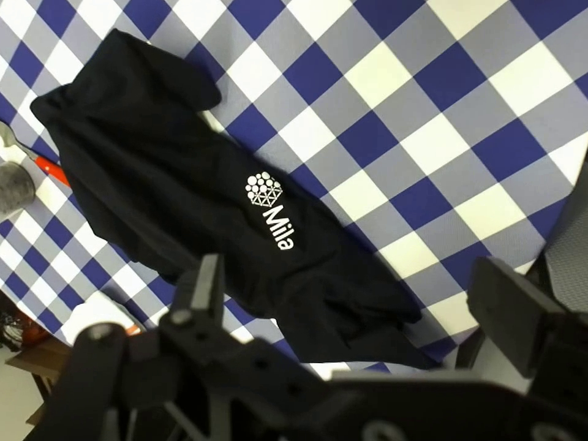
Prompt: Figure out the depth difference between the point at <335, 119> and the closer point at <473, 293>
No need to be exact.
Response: around 10 inches

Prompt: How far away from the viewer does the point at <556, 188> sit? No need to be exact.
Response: around 16 inches

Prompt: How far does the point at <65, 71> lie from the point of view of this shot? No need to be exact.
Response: around 20 inches

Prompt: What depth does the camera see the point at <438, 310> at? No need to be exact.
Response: around 19 inches

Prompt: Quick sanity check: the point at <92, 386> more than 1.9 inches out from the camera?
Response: yes

